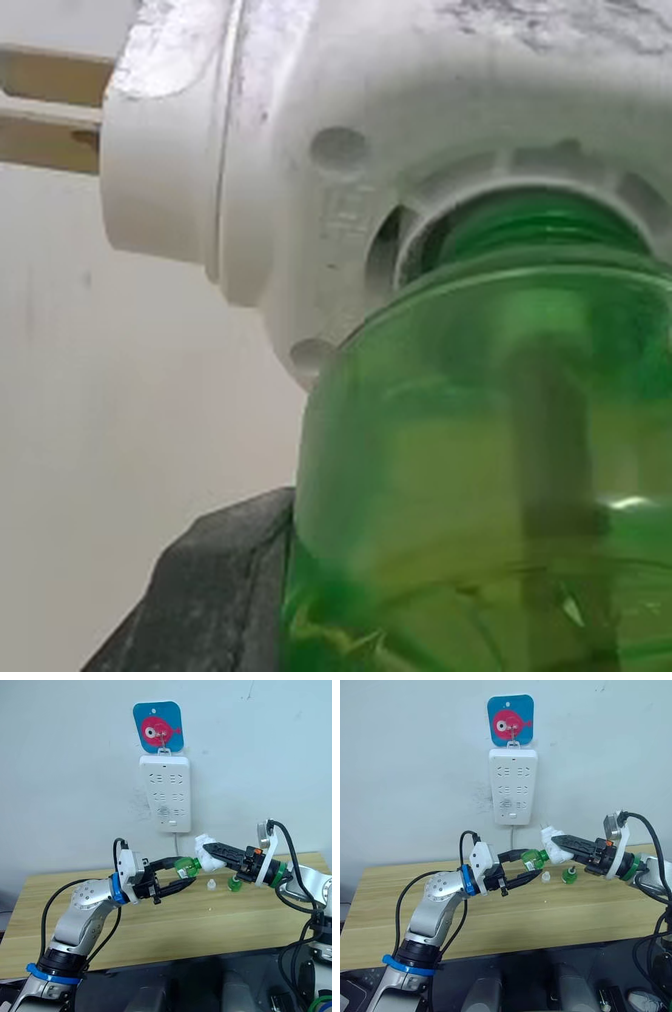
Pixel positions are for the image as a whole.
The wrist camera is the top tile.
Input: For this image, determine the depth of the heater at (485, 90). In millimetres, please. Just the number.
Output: 97
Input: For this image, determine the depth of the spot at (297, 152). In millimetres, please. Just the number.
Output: 103
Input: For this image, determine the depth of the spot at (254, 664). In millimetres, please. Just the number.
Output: 74
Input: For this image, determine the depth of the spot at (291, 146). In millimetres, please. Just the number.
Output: 103
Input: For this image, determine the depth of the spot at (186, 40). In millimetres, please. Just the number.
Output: 112
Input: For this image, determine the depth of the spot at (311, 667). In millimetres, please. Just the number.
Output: 77
